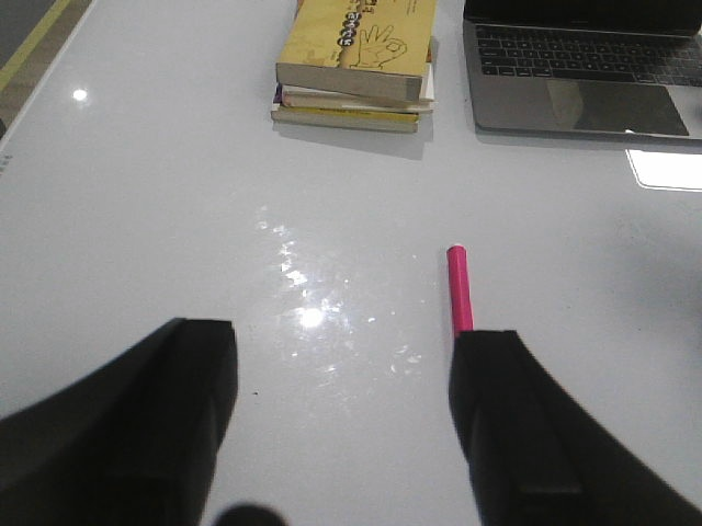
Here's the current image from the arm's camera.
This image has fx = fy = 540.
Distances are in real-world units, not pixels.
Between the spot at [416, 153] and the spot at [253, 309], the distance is 0.235 m.
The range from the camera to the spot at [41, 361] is 0.396 m.
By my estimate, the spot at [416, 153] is 0.548 m from the camera.
